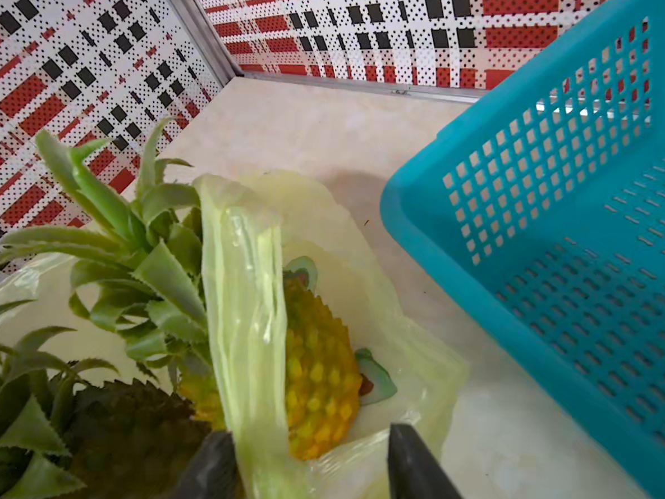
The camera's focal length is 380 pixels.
By the rule that equal-sized things look smaller with distance, which of two equal-sized objects at these positions would seem smallest, the yellow pineapple located at (x=317, y=375) or the looped handle strip located at (x=247, y=334)?
A. the yellow pineapple
B. the looped handle strip
Answer: A
If depth is the z coordinate along the optical axis, pointing away from the lens, is the depth of the yellow pineapple located at (x=317, y=375) lower than that of the looped handle strip located at (x=247, y=334)?
A. no
B. yes
Answer: A
